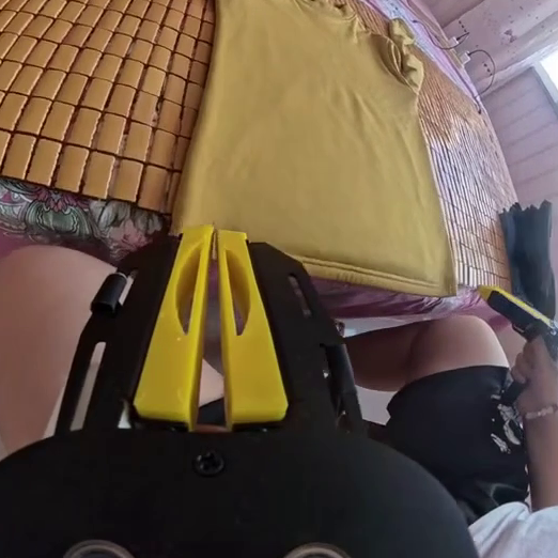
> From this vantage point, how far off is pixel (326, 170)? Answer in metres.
Approx. 0.378 m.
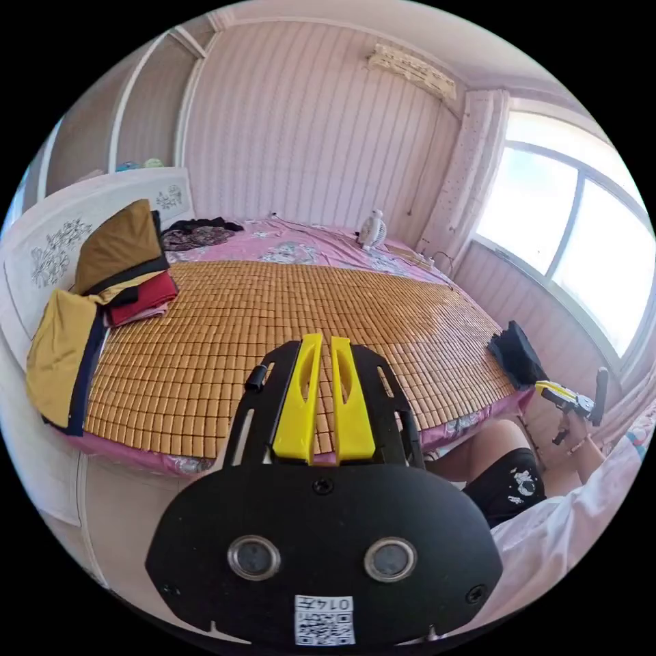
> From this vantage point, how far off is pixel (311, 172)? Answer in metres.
Approx. 1.553 m.
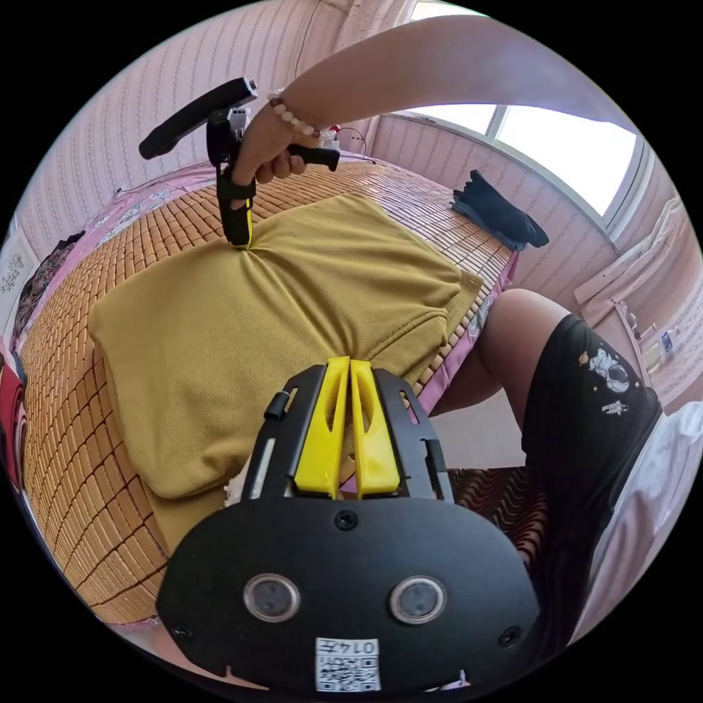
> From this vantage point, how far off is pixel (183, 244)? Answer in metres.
Approx. 0.270 m.
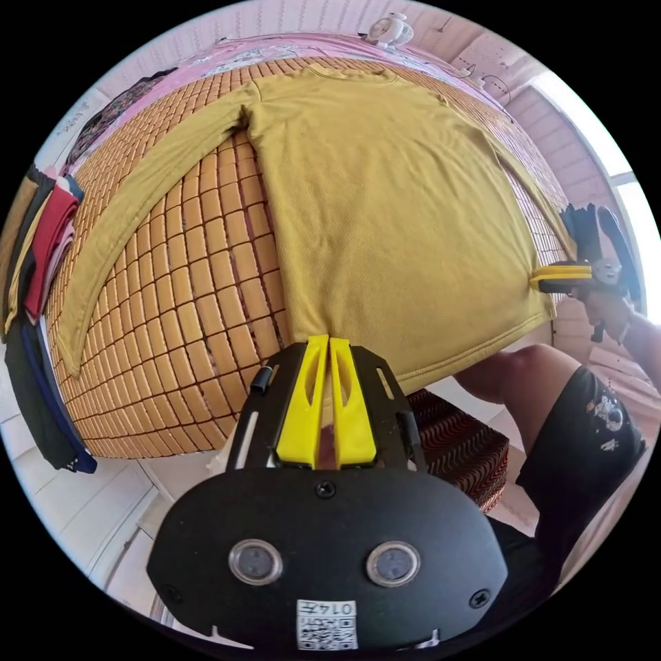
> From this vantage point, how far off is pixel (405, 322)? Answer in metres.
Approx. 0.206 m.
